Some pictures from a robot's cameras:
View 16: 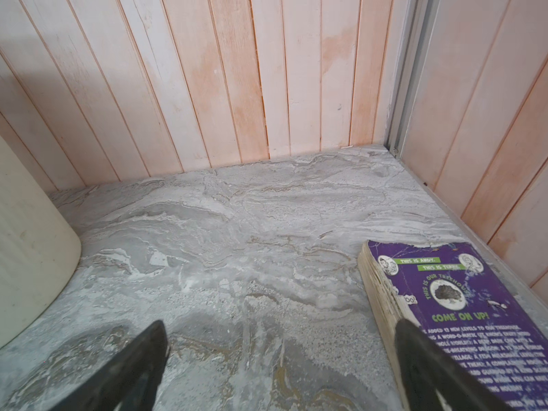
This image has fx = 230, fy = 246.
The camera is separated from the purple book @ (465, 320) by 19.9 cm.
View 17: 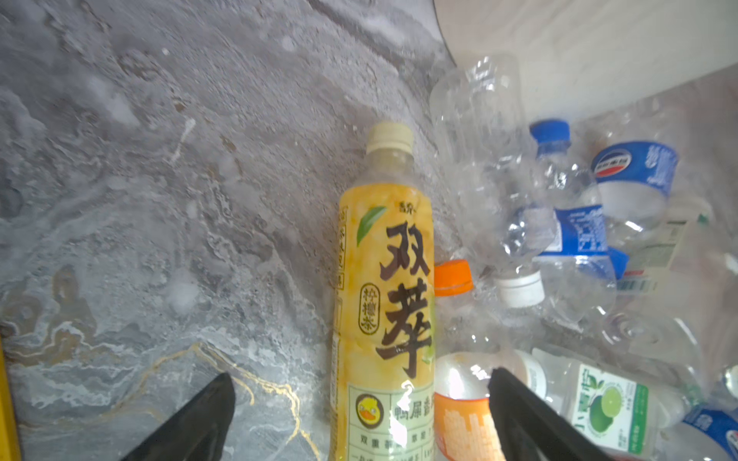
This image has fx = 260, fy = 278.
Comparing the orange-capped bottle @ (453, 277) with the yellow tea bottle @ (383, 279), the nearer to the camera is the yellow tea bottle.
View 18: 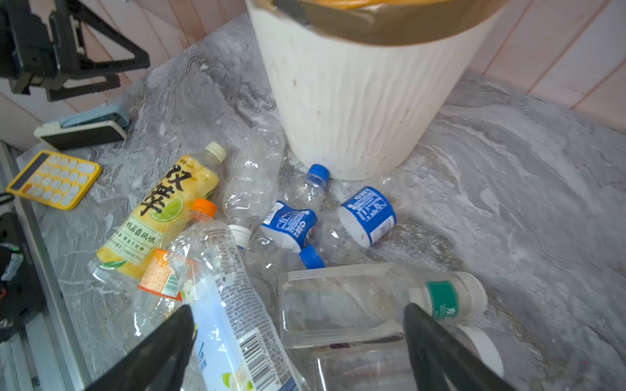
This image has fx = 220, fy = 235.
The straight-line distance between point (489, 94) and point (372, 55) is 35.7 cm.
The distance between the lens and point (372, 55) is 15.7 cm.
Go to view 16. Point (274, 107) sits 47.2 cm from the camera.
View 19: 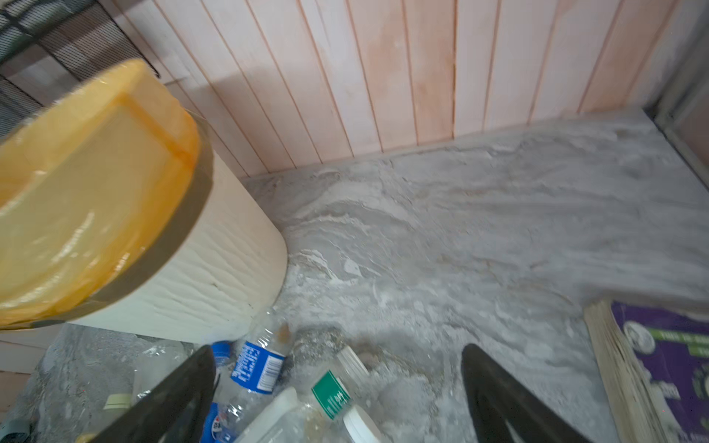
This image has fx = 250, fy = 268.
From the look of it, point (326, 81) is 43.6 cm from the camera.
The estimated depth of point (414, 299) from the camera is 32.7 cm.
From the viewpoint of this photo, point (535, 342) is 26.2 cm away.
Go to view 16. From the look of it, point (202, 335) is 24.4 cm from the camera.
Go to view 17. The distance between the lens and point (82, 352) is 14.0 cm.
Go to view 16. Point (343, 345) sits 22.1 cm from the camera.
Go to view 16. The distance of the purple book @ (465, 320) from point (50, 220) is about 48.0 cm.
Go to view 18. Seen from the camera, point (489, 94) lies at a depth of 37.4 cm.
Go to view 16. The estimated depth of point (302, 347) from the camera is 22.5 cm.
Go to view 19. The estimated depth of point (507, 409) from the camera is 6.9 cm.
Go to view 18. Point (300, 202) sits 30.4 cm from the camera.
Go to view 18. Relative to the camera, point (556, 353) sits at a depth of 21.8 cm.
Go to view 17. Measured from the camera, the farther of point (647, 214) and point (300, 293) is point (647, 214).
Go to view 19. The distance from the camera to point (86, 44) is 44.1 cm.
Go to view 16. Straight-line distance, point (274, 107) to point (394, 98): 24.7 cm.
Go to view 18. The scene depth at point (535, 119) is 34.2 cm.
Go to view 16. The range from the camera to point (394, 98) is 46.2 cm.
